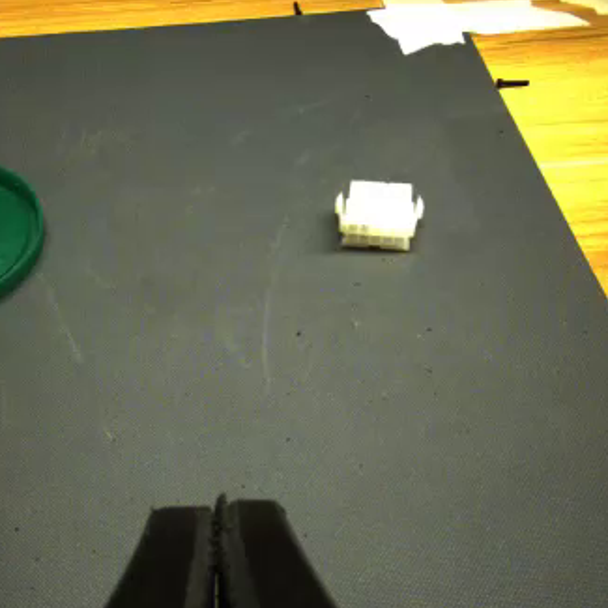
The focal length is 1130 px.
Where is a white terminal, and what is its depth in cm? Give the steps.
Position in the image: (378, 216)
Edges: (335, 212), (420, 218)
Size in the image = √((420 - 335)² + (218 - 212)²) = 85 px
Actual size ≈ 2.7 cm
Depth = focal length · actual size / size in the image = 1130 · 2.7 / 85 = 35.9 cm
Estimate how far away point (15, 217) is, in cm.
37.1
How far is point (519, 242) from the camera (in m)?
0.34
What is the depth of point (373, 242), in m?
0.36
